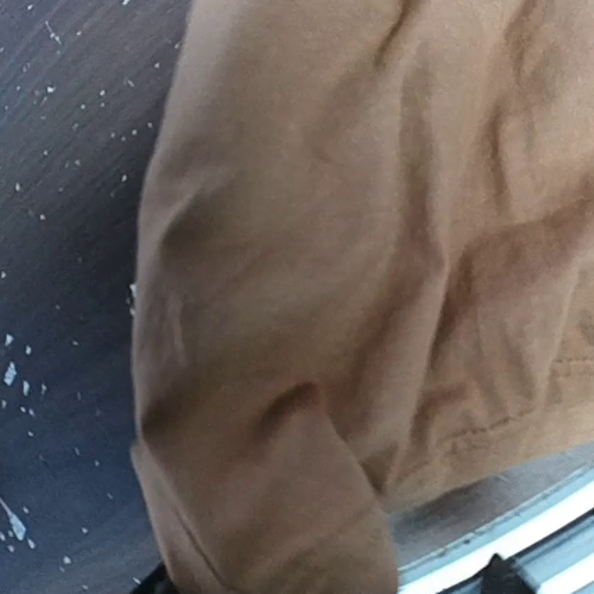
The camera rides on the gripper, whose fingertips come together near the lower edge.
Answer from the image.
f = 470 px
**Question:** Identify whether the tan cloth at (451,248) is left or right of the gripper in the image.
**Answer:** right

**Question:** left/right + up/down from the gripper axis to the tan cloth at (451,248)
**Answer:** 0.027 metres to the right / 0.060 metres up

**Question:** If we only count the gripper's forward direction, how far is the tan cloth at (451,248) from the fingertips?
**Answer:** about 0.047 metres

